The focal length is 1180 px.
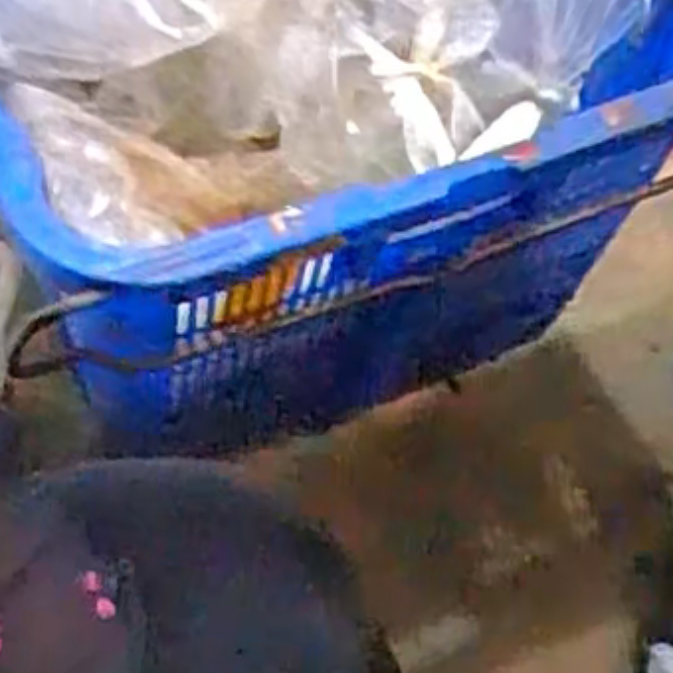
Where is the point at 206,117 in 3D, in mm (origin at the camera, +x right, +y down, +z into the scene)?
(-87, -147, 785)

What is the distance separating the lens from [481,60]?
71.4 cm

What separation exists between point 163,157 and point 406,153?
0.17 metres

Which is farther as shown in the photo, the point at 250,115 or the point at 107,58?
the point at 250,115

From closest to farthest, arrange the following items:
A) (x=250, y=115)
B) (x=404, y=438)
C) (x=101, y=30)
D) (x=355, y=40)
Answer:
1. (x=101, y=30)
2. (x=355, y=40)
3. (x=250, y=115)
4. (x=404, y=438)

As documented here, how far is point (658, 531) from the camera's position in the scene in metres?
0.91

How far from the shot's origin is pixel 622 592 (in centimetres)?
88.7

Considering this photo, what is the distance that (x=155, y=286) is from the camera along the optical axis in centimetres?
57.1

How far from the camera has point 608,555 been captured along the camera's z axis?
90.6 cm

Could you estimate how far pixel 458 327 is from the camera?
2.536 feet

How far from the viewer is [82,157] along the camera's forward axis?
0.69 meters

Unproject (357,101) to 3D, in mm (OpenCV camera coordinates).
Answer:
(12, -141, 706)

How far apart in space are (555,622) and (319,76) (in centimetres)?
44.0

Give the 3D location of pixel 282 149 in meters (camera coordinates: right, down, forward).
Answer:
(-0.036, -0.124, 0.776)

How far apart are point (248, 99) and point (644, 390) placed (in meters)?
0.45

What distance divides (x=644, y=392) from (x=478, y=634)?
27.0 cm

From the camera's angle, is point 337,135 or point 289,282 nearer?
point 289,282

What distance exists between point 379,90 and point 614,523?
413mm

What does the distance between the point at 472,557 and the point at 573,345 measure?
22.9 cm

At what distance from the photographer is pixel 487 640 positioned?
877mm

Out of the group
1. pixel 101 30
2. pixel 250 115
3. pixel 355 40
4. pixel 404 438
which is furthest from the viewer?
pixel 404 438

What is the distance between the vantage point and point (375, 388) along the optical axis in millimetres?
803

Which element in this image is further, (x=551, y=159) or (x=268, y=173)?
(x=268, y=173)
